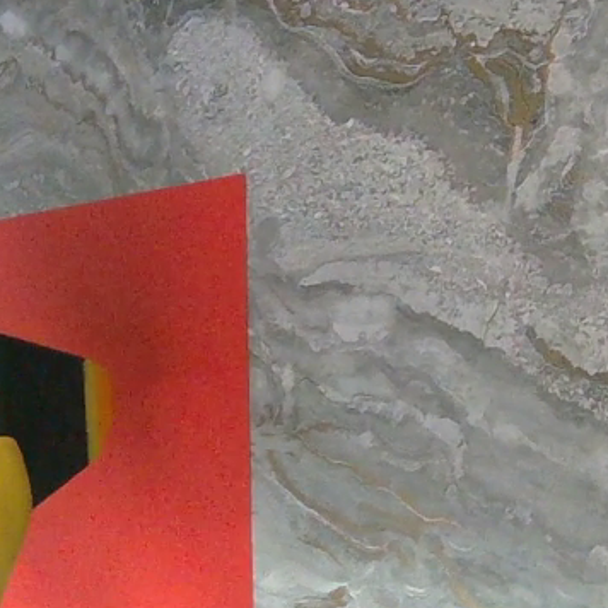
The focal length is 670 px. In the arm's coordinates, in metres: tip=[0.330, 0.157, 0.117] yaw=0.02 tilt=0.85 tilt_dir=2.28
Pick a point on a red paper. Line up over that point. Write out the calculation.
Red paper: at (130, 282)
Where the gripper would land: (580, 399)
Gap right in the image ≈ -0.185 m
Gap up in the image ≈ 0.041 m
Image right, in the arm's axes = (cos(yaw), sin(yaw)) = (cos(0.02), sin(0.02)) = (1.000, 0.020)
Image up, in the arm's axes = (-sin(yaw), cos(yaw)) = (-0.020, 1.000)
Move = gap right × image right + gap up × image up = -0.185 × (1.000, 0.020) + 0.041 × (-0.020, 1.000) = (-0.186, 0.037) m
Target = tip + move = (0.330, 0.157) + (-0.186, 0.037) = (0.144, 0.194) m
Distance to move = √((-0.186)² + 0.037²) = 0.190 m
Lined up before the move (within 0.02 m)? 0.190 ≥ 0.02, so no
